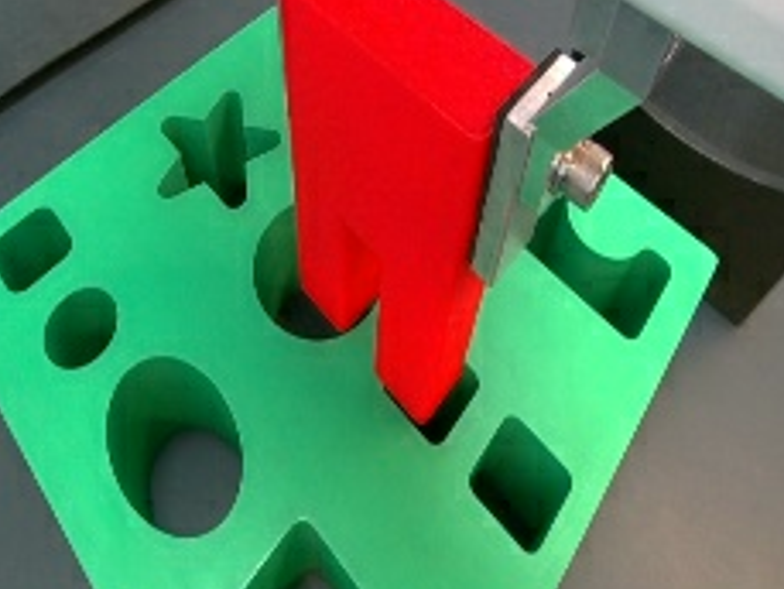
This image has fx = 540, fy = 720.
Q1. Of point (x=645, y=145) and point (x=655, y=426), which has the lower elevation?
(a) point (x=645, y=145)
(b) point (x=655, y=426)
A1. b

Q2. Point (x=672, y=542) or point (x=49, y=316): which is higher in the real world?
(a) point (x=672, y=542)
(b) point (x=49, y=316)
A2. b

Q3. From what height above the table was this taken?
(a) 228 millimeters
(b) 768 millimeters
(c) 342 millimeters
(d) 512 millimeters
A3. a

